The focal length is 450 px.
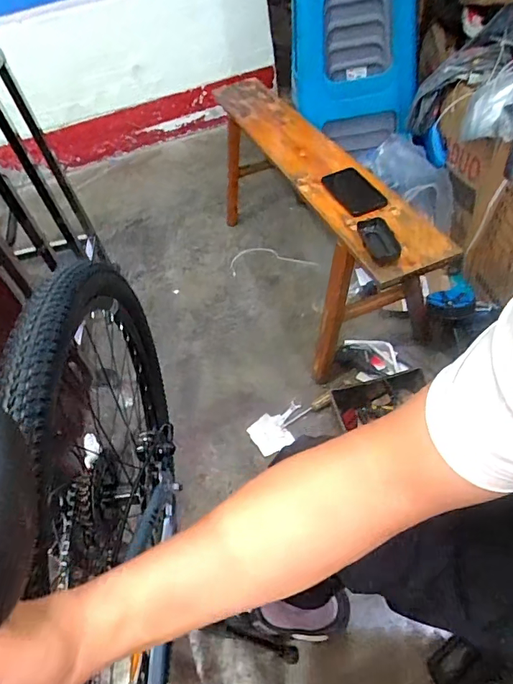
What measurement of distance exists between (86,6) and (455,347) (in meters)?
1.80

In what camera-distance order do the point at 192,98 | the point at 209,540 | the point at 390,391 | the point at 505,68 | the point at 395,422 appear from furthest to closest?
1. the point at 192,98
2. the point at 505,68
3. the point at 390,391
4. the point at 395,422
5. the point at 209,540

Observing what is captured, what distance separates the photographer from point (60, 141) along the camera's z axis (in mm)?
2179

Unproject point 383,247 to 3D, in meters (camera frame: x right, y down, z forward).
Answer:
(0.228, -0.170, 0.816)

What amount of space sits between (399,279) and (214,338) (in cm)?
63.6

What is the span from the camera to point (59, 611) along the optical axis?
241 millimetres

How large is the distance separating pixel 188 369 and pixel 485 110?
0.99m

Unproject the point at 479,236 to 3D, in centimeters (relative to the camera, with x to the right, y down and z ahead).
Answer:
(55.4, -26.1, 112.7)

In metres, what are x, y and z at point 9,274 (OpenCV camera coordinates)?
(-0.493, -0.134, 0.907)

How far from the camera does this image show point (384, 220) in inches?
34.02

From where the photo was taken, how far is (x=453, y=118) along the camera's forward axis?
49.43 inches

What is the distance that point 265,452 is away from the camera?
1039 mm

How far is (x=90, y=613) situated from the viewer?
250 millimetres

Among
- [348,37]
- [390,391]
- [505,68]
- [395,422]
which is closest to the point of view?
[395,422]

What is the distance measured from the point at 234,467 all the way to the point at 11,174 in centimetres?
103.6

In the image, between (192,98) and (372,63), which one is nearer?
(372,63)

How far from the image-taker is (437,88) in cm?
127.1

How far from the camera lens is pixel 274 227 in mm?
1606

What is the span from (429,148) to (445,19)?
1.956 feet

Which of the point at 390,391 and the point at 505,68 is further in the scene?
the point at 505,68

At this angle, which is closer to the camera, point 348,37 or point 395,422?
point 395,422

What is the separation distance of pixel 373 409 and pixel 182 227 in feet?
3.45

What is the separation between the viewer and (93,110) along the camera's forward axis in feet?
7.36
